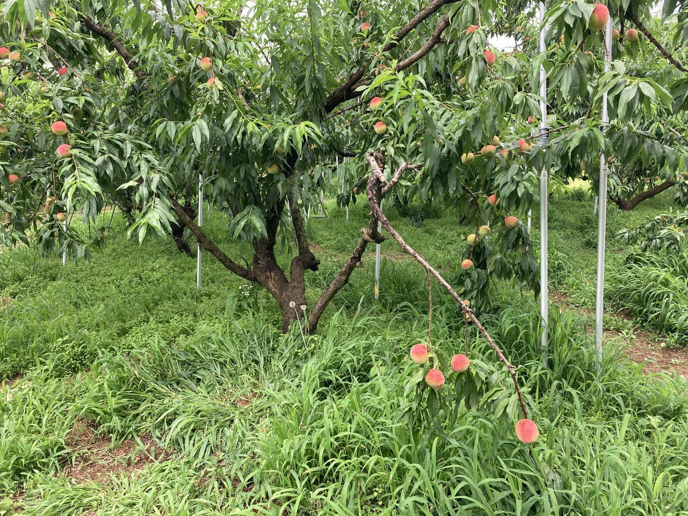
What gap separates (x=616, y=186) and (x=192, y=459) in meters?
5.14

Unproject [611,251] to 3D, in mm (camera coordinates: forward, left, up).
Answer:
(5016, -3122, 72)

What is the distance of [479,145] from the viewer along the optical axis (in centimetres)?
216

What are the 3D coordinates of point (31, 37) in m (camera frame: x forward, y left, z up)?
(2.65, 1.93, 1.36)

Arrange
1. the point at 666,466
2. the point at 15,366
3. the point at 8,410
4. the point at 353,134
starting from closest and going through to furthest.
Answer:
the point at 666,466
the point at 8,410
the point at 15,366
the point at 353,134

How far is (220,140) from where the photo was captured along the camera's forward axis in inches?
93.5

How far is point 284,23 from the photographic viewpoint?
2.20m

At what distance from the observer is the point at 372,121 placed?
238cm

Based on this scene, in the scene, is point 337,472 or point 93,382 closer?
point 337,472

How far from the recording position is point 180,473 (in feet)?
6.13

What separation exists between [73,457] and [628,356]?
10.8ft

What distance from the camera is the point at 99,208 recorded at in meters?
2.16

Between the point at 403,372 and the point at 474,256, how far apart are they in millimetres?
1058

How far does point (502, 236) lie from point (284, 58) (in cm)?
169

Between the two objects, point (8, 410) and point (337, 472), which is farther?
point (8, 410)

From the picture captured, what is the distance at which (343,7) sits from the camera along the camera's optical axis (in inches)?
91.0

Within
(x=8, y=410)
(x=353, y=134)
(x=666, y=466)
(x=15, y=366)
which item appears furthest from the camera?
(x=353, y=134)

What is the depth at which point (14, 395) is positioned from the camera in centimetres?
235

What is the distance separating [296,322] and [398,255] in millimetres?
2457

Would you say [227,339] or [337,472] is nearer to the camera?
[337,472]

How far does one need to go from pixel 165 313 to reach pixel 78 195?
1.46 metres

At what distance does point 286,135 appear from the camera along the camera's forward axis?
2061mm

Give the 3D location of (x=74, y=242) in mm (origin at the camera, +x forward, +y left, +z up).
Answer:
(2477, 1554, 88)
